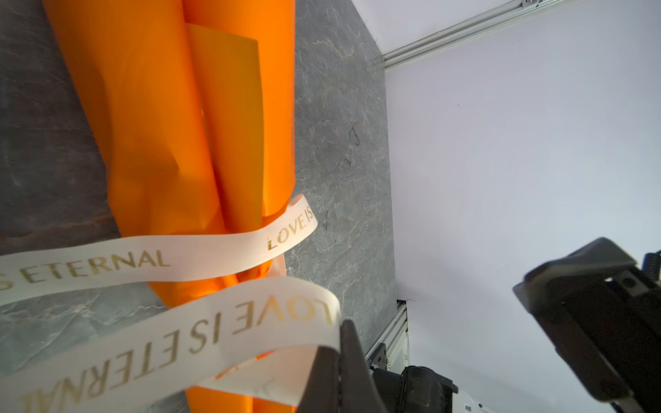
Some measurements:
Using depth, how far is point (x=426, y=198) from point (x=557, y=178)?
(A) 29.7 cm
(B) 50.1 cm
(A) 29.7 cm

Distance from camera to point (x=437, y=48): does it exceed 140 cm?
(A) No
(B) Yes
(A) No

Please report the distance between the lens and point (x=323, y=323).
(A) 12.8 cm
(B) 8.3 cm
(B) 8.3 cm

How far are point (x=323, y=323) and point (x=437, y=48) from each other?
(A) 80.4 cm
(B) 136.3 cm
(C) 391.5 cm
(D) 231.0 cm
(A) 80.4 cm

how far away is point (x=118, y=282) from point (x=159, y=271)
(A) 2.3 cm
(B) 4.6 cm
(A) 2.3 cm

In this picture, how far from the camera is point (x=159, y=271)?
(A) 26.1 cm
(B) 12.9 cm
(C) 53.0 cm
(B) 12.9 cm

